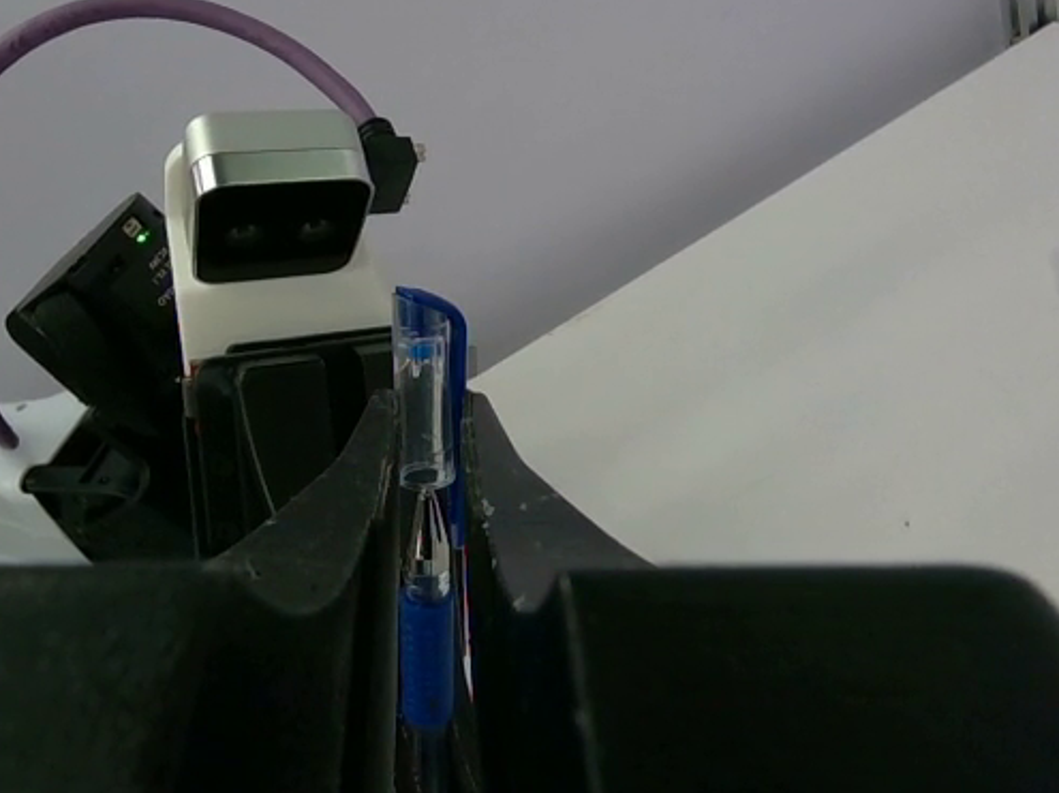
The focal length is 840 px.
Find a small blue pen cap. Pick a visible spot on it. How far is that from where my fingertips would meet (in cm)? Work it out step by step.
Where the fingertips would meet: at (432, 416), depth ≈ 14.9 cm
Small blue pen cap: at (420, 328), depth ≈ 13.9 cm
Forward = object depth − fingertip depth = 13.9 − 14.9 = -1.0 cm
Right of the fingertips ≈ -0.2 cm
Down from the fingertips ≈ -1.6 cm
Straight-line distance = √(forward² + right² + down²) = √((-1.0)² + (-0.2)² + (-1.6)²) = 1.9 cm
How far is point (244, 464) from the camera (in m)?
0.20
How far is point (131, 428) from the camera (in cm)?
29.6
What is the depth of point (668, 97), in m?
0.71
